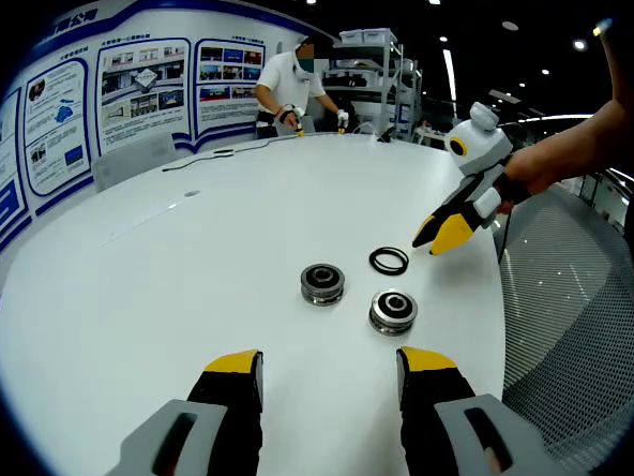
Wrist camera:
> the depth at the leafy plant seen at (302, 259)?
not in the image
